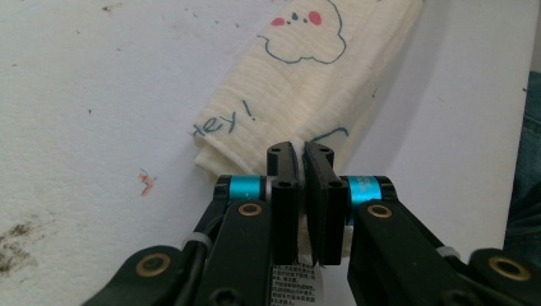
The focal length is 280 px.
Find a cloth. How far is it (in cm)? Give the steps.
Position in the image: (291, 96)
Edge pixels: (247, 52), (370, 113)
Span in pixels = sqrt((370 - 247)^2 + (113 - 52)^2) = 137 px
True span: about 7.6 cm
Depth = focal length * true span / span in pixels = 280 * 7.6 / 137 = 15.5 cm
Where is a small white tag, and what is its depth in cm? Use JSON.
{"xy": [297, 281], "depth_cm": 8.8}
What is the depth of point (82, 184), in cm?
12.2
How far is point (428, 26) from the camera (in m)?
0.20
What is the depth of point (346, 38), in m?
0.18
